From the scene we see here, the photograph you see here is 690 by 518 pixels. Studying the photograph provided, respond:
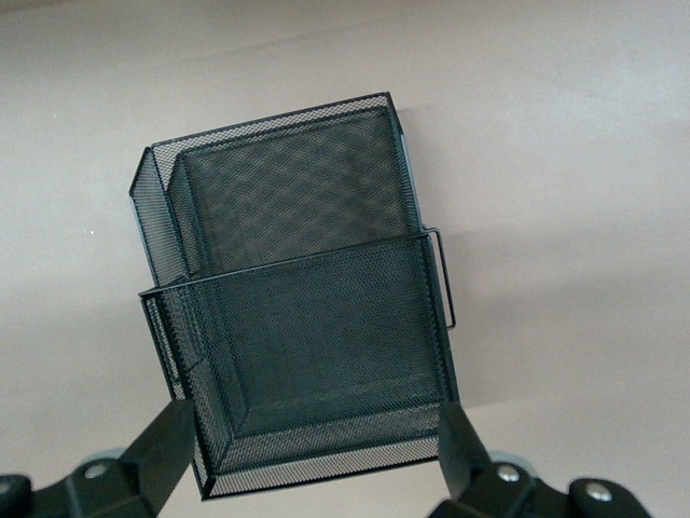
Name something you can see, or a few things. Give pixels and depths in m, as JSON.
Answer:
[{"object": "basket", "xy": [303, 292], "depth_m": 0.497}]

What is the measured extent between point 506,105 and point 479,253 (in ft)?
0.553

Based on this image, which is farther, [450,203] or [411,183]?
[450,203]

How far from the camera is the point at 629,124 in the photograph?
0.464 meters

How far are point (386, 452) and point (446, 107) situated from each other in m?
0.366

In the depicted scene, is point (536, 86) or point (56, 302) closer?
point (536, 86)

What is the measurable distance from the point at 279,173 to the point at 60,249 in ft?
0.933

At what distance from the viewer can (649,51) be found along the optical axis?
0.453 meters

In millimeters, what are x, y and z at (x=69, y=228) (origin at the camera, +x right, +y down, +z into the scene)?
(-335, -39, 497)

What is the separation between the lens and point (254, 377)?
51.3 centimetres

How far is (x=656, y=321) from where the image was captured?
1.624ft

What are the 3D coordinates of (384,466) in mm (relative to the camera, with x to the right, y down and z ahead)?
(33, 184, 371)

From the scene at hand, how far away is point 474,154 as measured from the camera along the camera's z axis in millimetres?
473

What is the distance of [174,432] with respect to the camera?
13.2 cm

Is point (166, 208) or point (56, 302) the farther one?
point (56, 302)

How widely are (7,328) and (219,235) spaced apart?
0.982 feet

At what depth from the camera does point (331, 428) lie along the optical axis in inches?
17.55

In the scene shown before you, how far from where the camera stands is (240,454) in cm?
42.4
